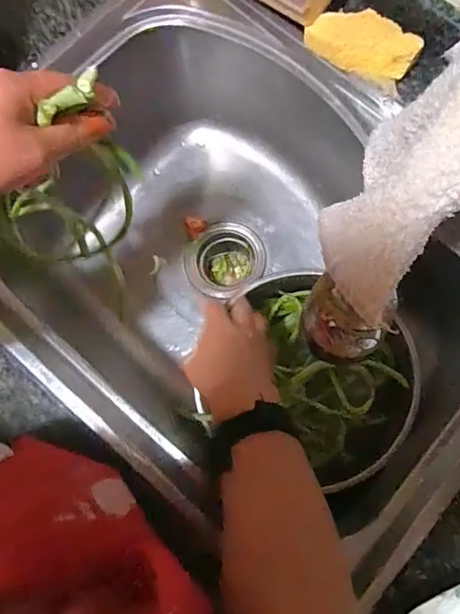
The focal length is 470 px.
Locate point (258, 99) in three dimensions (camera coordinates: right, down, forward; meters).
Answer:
(0.041, -0.277, 0.619)

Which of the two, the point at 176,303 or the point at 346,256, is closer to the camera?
the point at 346,256

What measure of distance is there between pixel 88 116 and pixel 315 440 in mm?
376

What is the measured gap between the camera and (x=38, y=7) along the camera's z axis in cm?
50.7

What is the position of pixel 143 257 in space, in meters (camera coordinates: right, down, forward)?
(-0.113, -0.069, 0.663)

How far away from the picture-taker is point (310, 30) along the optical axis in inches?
17.70

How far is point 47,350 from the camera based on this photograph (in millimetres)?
449

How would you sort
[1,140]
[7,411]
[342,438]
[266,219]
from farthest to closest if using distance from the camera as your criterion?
[266,219], [342,438], [7,411], [1,140]

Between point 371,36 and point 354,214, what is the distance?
1.097 ft

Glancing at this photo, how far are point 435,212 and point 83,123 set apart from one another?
243 millimetres

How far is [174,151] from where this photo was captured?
2.188ft

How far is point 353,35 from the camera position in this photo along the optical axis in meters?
0.45

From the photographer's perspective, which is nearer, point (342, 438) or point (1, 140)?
point (1, 140)

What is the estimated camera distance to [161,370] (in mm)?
621

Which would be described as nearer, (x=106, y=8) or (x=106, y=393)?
(x=106, y=393)

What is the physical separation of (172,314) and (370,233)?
45.7 cm

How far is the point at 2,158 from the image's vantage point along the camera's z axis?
29.2 cm

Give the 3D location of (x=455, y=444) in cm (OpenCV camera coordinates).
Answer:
(19.6, 11.9, 38.3)

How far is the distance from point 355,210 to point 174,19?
1.372ft

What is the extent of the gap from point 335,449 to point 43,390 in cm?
29.3

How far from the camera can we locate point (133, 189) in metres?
0.66

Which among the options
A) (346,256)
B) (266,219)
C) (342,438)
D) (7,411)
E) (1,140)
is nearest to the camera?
(346,256)

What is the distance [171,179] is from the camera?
670mm
